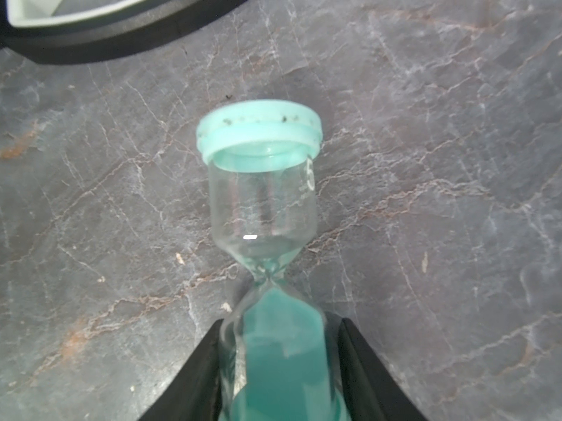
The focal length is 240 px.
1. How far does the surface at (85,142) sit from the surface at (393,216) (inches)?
About 6 inches.
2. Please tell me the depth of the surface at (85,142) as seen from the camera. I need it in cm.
About 12 centimetres.
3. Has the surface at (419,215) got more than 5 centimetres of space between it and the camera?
Yes.
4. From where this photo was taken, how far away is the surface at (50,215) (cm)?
About 12 centimetres.
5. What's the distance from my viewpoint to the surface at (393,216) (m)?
About 0.10 metres.
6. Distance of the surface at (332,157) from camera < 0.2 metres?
Yes.
